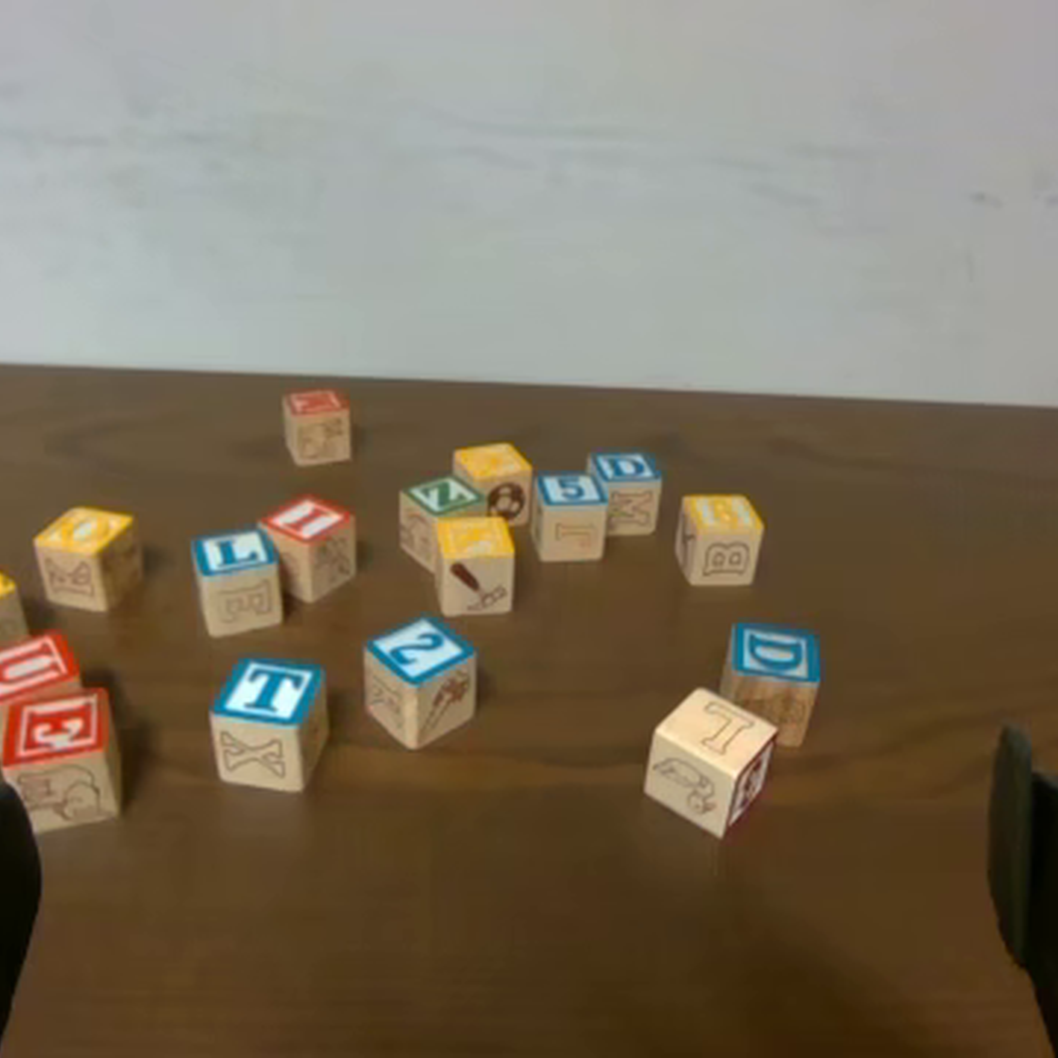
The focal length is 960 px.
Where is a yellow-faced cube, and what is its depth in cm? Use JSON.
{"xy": [86, 545], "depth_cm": 38.5}
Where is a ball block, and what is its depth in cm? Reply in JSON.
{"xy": [712, 739], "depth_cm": 30.6}
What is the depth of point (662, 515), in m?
0.488
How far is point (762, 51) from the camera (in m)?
0.530
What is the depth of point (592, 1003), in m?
0.260
